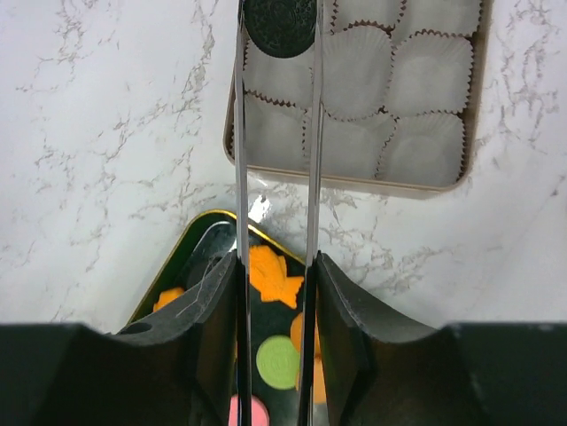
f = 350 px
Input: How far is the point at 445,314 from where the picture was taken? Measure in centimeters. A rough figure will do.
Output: Depth: 29 cm.
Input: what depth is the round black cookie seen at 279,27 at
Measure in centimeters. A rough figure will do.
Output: The camera is 14 cm from the round black cookie seen at 279,27.
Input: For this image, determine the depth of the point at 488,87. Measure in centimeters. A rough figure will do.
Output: 30 cm from the camera.
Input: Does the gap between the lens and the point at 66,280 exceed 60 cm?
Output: No
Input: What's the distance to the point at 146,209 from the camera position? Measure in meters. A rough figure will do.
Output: Close to 0.34 m.
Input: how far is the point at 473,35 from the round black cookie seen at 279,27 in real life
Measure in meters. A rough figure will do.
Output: Around 0.21 m.
